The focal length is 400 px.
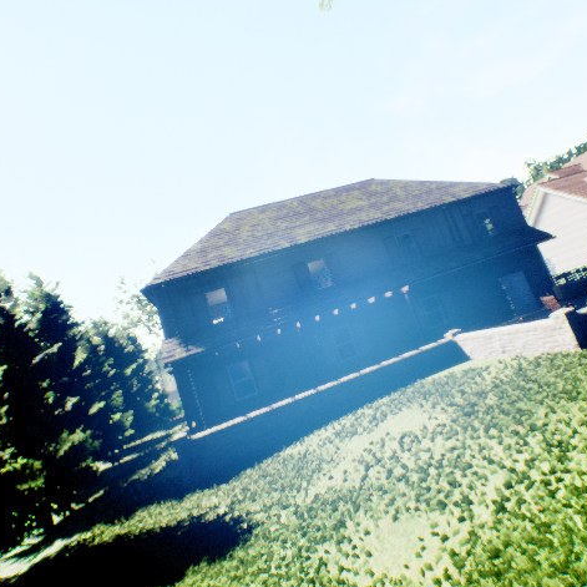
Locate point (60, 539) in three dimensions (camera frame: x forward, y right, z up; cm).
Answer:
(1444, -806, -848)

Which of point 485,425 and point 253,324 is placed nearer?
point 485,425

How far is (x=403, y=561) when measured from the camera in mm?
4612

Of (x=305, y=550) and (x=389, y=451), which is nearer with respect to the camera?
(x=305, y=550)

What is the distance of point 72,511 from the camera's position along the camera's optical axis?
57.3ft

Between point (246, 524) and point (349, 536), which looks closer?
point (349, 536)

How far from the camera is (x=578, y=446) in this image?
532cm

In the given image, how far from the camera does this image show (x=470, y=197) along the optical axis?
21.3 meters

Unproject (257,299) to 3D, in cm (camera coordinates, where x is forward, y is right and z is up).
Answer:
(1863, -167, -26)

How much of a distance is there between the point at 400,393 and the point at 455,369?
2108mm

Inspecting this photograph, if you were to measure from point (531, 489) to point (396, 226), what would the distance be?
17.1m

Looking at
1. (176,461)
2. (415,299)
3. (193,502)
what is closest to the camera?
(193,502)

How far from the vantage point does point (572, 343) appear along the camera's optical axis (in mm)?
9629

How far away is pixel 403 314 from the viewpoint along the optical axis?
64.8 feet

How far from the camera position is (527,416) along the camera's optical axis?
682 centimetres

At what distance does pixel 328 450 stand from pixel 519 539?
21.1 ft

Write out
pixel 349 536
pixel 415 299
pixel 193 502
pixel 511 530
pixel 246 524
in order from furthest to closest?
pixel 415 299 → pixel 193 502 → pixel 246 524 → pixel 349 536 → pixel 511 530

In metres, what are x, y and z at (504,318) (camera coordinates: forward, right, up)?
(19.45, 10.39, -1.20)

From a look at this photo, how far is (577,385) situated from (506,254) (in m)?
16.2

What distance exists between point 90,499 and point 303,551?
17278mm

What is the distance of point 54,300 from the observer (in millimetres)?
24124

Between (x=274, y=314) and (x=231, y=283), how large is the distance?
253 cm

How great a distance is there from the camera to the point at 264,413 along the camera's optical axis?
42.0 ft
